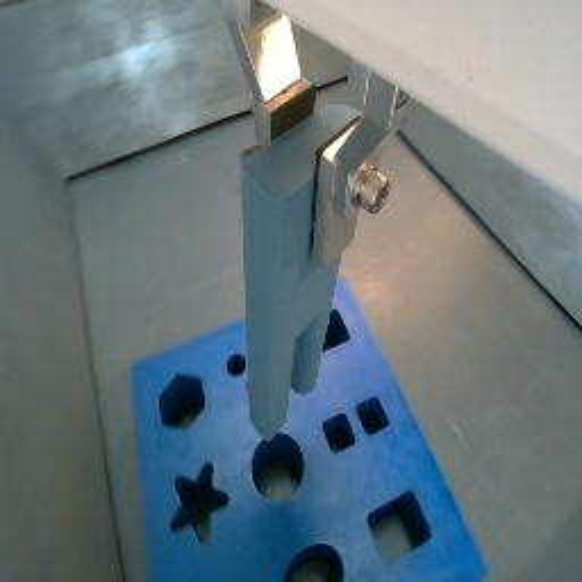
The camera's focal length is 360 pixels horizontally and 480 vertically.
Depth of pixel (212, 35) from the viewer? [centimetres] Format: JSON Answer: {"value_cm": 61}
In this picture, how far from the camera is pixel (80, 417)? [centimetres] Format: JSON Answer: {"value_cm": 34}
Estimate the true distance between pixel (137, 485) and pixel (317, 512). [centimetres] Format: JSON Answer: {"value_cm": 17}
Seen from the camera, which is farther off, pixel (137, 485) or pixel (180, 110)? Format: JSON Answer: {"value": "pixel (180, 110)"}
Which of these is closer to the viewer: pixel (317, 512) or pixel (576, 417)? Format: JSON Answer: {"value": "pixel (317, 512)"}
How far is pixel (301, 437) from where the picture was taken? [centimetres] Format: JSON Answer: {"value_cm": 30}
